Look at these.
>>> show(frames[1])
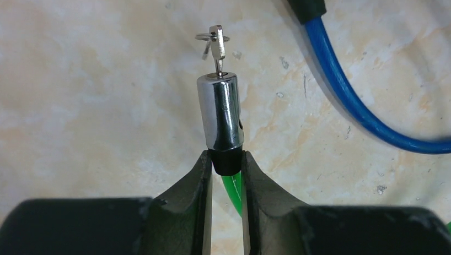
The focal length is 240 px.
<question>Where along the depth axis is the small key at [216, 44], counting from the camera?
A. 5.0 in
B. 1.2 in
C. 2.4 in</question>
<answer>A</answer>
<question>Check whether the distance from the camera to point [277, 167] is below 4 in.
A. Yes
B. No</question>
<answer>B</answer>
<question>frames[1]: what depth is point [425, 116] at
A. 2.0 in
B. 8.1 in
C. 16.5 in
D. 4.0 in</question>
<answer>B</answer>
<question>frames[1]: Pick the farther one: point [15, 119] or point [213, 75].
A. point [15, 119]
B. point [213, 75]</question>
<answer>A</answer>
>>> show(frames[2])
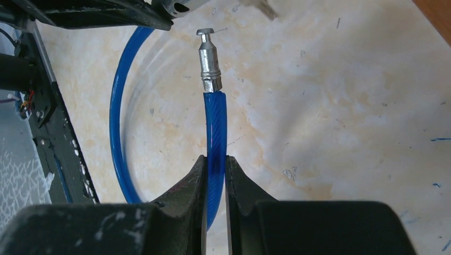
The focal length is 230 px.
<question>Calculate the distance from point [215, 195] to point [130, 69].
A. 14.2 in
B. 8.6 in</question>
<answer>B</answer>
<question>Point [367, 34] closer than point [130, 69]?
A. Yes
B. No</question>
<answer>A</answer>
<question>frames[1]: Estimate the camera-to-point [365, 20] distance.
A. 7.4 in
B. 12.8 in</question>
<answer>A</answer>
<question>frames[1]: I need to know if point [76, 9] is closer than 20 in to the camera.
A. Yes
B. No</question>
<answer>A</answer>
